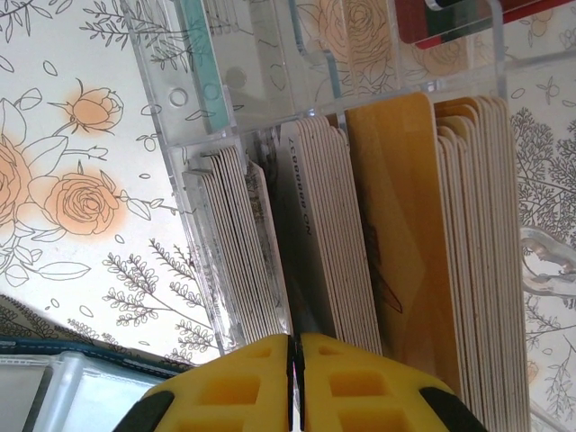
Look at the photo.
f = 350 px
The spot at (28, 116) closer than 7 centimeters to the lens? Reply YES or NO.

NO

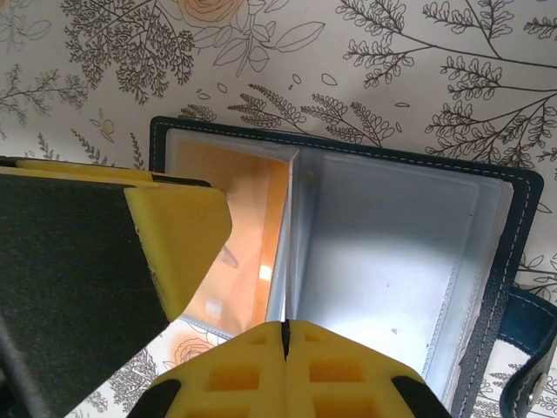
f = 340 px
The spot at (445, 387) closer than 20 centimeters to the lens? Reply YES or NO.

YES

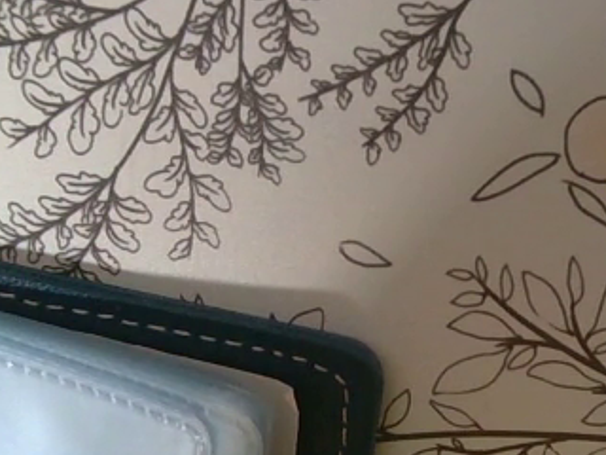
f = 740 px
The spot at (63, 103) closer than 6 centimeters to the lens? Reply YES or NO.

NO

